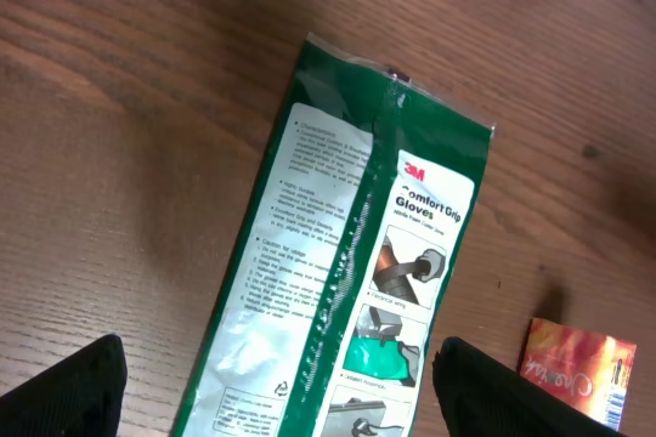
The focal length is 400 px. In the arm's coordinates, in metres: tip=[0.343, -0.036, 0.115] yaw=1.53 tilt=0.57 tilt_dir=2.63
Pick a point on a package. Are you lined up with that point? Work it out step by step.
Package: at (311, 362)
Where the gripper would land: (210, 291)
Gap right in the image ~ 0.055 m
Gap up in the image ~ -0.039 m
Image right, in the arm's axes = (cos(yaw), sin(yaw)) = (cos(1.53), sin(1.53)) = (0.041, 0.999)
Image up, in the arm's axes = (-sin(yaw), cos(yaw)) = (-0.999, 0.041)
Move = gap right * image right + gap up * image up = 0.055 * (0.041, 0.999) + (-0.039) * (-0.999, 0.041) = (0.041, 0.053) m
Goal = tip + move = (0.343, -0.036) + (0.041, 0.053) = (0.384, 0.017) m
Length of the move = sqrt(0.041**2 + 0.053**2) = 0.067 m
Lined up (within 0.02 m)? 0.067 >= 0.02, so no
